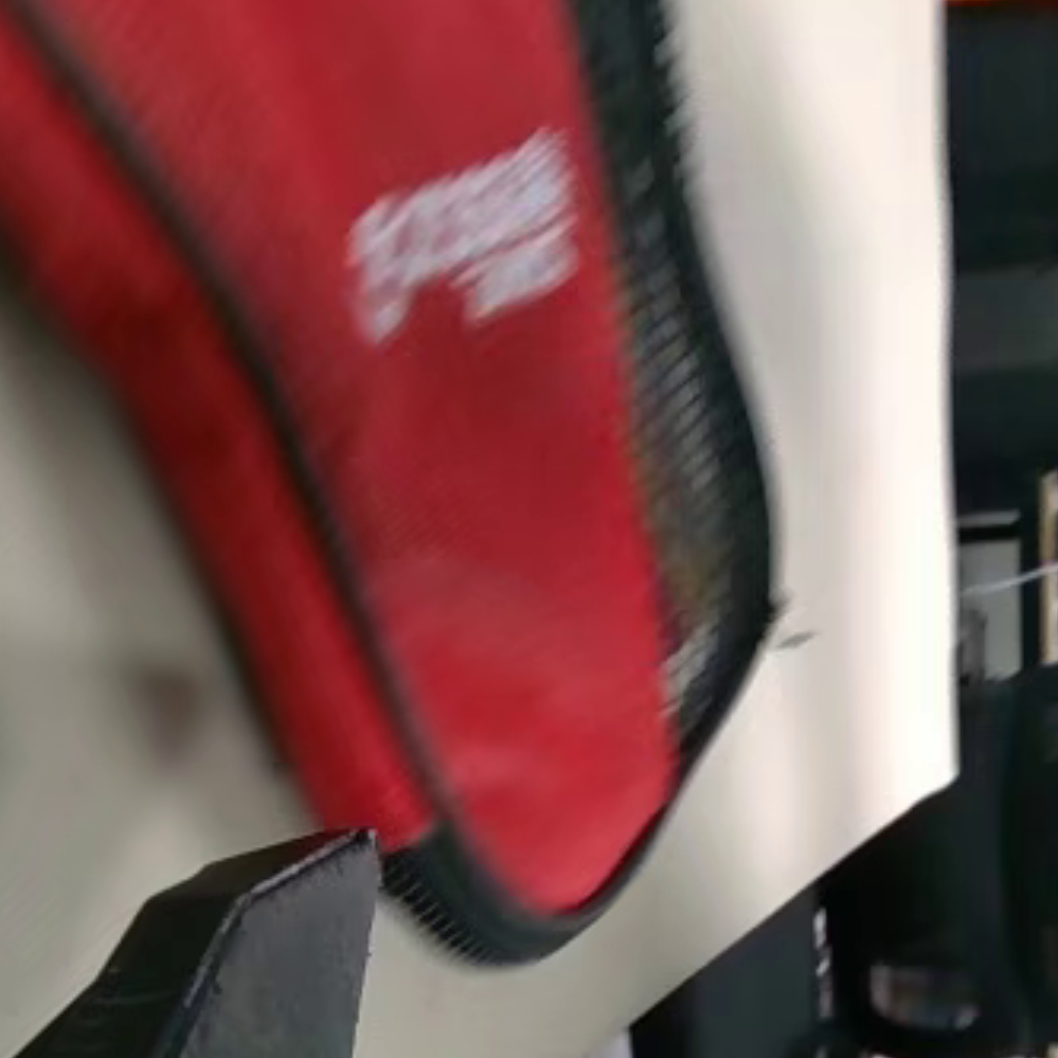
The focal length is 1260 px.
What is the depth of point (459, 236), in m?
0.143
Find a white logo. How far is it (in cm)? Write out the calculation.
Position in the image: (484, 227)
Opposite edges: (440, 179), (496, 314)
Apparent size = √((496 - 440)² + (314 - 179)²) = 146 px
Physical size ≈ 1.6 cm
Depth = focal length · physical size / apparent size = 1260 · 1.6 / 146 = 13.8 cm
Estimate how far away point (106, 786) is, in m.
0.113
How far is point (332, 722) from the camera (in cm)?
12.8
